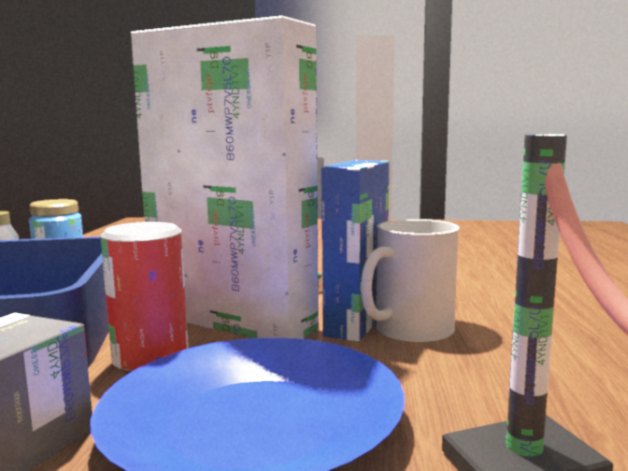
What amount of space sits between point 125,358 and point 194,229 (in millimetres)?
151

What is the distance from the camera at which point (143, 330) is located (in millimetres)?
488

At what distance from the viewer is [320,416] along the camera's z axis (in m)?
0.411

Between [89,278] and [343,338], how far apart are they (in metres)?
0.243

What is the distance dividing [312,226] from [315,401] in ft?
0.616

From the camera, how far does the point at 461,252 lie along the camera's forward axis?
92.6 centimetres

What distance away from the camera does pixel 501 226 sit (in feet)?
3.782

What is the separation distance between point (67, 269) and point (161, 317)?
0.275m

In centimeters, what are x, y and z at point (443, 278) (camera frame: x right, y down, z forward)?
(12.7, 4.2, 54.6)

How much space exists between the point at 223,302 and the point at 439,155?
4.282ft

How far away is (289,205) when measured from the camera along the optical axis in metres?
0.526

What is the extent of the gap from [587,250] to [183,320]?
35.3cm

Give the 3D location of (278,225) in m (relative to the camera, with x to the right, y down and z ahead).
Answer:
(-0.032, -0.009, 0.530)

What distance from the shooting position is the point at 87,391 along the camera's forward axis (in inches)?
15.86

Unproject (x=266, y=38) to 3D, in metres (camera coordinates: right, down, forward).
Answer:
(-0.041, -0.173, 0.502)

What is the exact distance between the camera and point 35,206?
761mm

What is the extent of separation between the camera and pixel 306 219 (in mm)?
552

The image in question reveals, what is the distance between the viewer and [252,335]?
57.2 centimetres
